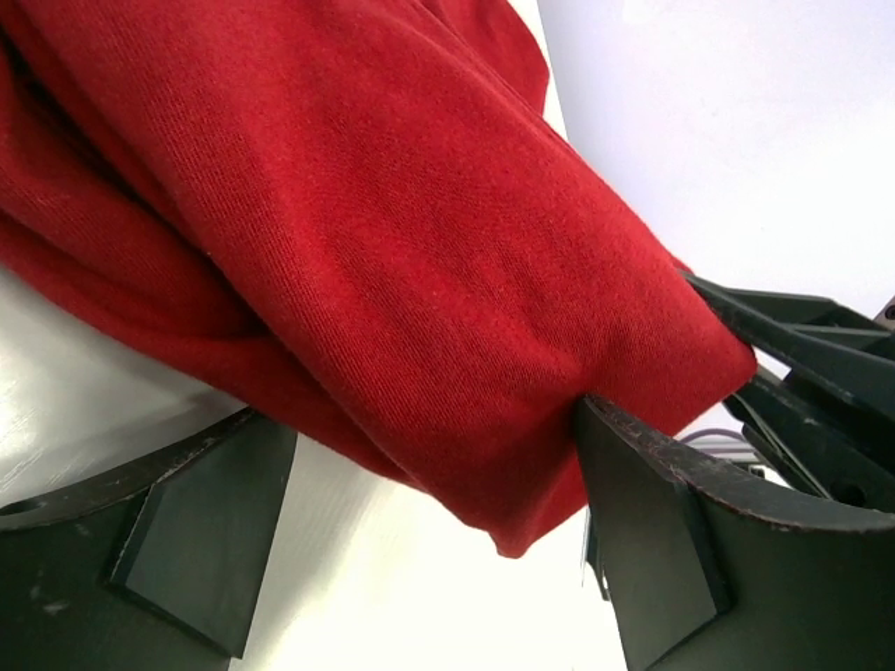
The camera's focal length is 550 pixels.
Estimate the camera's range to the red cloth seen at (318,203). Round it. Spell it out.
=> Eleven centimetres
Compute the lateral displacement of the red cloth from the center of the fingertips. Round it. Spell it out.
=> Left by two centimetres
